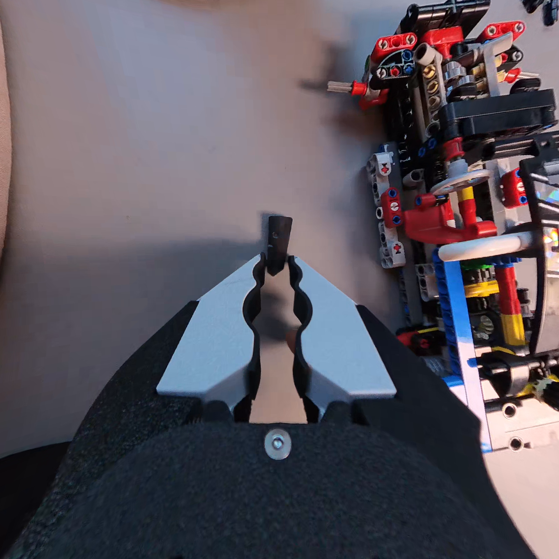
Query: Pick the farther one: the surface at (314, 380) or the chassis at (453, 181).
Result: chassis at (453, 181)
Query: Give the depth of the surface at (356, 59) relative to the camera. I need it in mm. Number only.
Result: 157
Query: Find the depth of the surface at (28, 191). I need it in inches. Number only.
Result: 5.8
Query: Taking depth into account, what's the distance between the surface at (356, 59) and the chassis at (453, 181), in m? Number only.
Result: 0.120
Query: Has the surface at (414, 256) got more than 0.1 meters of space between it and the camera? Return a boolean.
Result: true
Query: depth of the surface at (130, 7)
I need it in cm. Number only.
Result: 14.9
